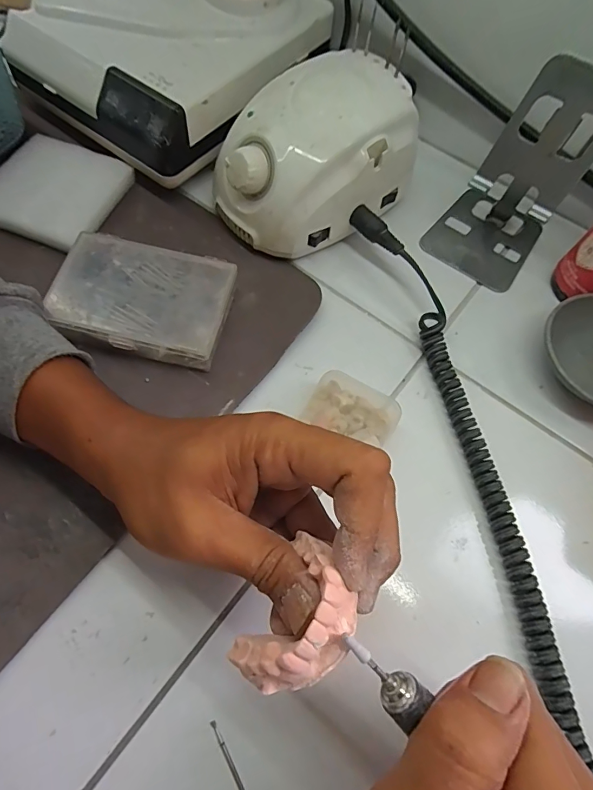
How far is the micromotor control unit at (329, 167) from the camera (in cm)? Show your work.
Edges: (317, 56), (315, 252)
Real size ≈ 14.6 cm
Size in pixels = √((317 − 315)² + (252 − 56)²) = 196 px
Focal length ≈ 420 px
Depth = focal length × real size / size in pixels = 420 × 14.6 / 196 = 31.3 cm
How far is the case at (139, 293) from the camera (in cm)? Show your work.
Edges: (54, 279), (226, 317)
Real size ≈ 12.4 cm
Size in pixels = √((226 − 54)² + (317 − 279)²) = 176 px
Depth = focal length × real size / size in pixels = 420 × 12.4 / 176 = 29.6 cm
